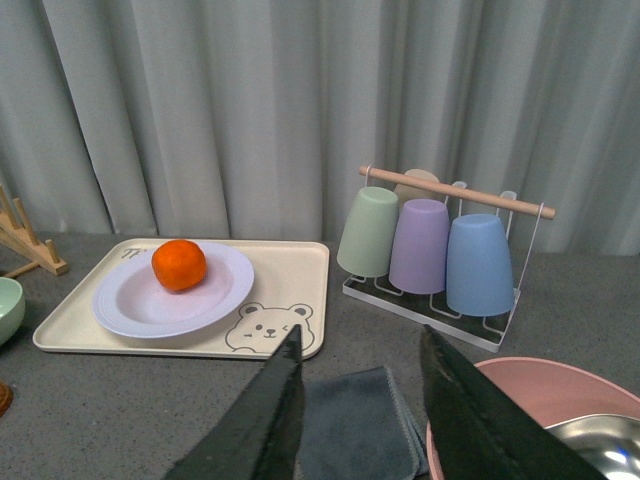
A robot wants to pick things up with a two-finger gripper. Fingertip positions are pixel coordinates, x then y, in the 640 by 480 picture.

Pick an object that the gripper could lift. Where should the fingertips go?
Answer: [[148, 272], [209, 259]]

